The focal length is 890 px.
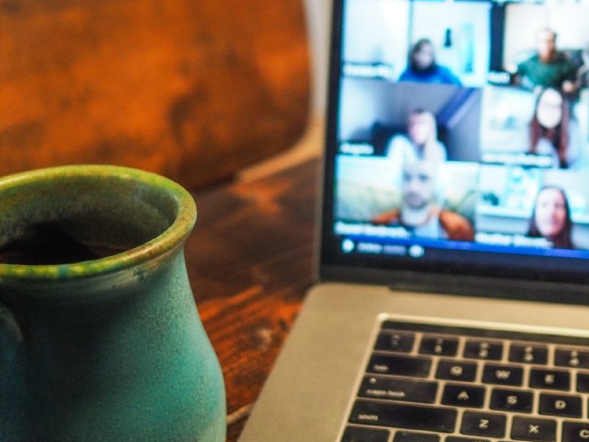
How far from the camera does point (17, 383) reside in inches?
13.3

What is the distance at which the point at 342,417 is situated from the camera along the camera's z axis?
46cm

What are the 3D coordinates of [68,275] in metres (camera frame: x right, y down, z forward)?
(-0.08, 0.02, 0.32)

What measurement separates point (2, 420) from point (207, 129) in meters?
0.75

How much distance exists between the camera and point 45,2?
3.13 ft

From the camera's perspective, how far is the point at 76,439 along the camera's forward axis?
34 cm

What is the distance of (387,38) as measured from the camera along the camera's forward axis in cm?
55

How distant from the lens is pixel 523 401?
451 millimetres

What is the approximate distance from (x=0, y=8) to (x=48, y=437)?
68 cm

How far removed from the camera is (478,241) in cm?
55

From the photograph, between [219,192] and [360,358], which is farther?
[219,192]

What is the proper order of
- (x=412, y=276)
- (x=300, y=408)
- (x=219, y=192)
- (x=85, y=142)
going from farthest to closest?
(x=85, y=142)
(x=219, y=192)
(x=412, y=276)
(x=300, y=408)

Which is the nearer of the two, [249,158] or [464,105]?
[464,105]

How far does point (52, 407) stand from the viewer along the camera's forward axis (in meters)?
0.34

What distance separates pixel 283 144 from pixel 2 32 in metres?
0.38

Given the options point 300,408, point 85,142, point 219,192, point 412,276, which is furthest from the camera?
point 85,142

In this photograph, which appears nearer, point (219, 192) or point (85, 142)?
point (219, 192)

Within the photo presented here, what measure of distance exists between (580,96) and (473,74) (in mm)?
66

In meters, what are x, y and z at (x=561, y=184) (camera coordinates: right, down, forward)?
(0.16, -0.02, 0.54)

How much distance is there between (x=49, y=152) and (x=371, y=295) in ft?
1.64

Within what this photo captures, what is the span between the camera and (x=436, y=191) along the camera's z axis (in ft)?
1.82

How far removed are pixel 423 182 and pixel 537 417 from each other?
0.18 m

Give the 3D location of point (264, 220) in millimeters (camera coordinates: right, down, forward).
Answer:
(-24, 0, 738)
